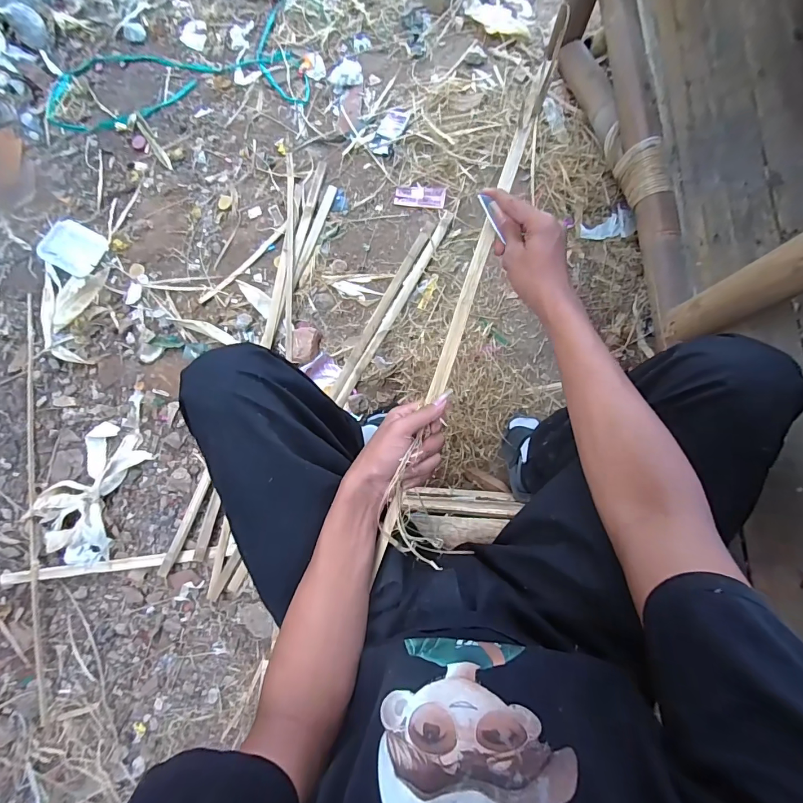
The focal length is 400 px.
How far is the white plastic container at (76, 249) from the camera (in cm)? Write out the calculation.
Endpoints: (44, 235), (98, 264)
Real span ≈ 15.9 cm
Span in the image = √((98 − 44)² + (264 − 235)²) = 61 px
Distance from the camera = focal length × real span / span in the image = 400 × 15.9 / 61 = 104.3 cm
